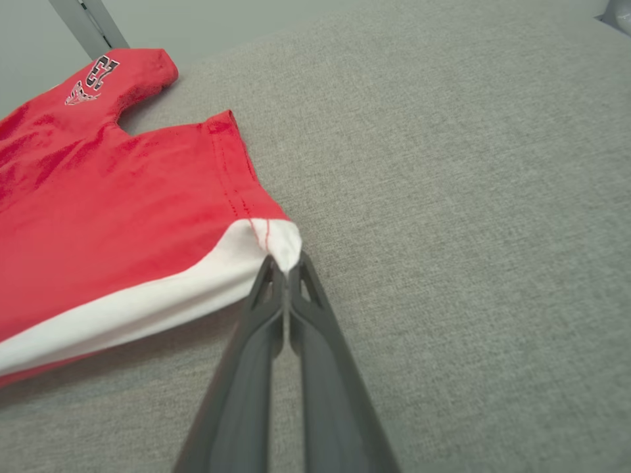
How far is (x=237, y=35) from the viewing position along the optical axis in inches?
22.93

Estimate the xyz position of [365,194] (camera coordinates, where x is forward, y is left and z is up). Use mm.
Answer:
(169, -25, 21)

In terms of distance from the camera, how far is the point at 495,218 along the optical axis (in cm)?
15.3

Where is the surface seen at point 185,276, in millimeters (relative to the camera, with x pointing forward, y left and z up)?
(124, 52, -16)

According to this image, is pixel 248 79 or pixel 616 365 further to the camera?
pixel 248 79

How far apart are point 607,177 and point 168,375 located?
0.213 m

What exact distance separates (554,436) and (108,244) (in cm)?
20.4

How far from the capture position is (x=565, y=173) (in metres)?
0.162

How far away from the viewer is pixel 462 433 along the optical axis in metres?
0.113

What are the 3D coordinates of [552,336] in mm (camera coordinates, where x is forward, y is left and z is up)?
(125, -85, -36)

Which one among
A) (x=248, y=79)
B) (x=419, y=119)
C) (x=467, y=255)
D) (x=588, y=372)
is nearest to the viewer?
(x=588, y=372)

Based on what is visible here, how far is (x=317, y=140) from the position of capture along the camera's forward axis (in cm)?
19.6

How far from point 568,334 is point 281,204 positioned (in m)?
0.129

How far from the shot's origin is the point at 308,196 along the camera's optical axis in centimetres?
17.2

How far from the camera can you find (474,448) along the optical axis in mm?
110

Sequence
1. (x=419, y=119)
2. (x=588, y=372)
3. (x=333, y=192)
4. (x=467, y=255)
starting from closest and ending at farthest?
1. (x=588, y=372)
2. (x=467, y=255)
3. (x=333, y=192)
4. (x=419, y=119)

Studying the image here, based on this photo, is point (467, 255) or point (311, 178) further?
point (311, 178)

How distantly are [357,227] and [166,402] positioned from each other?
0.112 meters

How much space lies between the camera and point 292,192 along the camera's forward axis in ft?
0.577

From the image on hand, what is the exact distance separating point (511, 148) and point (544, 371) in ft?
0.350

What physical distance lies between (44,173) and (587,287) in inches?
12.22

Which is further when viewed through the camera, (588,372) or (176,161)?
(176,161)

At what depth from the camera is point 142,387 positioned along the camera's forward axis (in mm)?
130
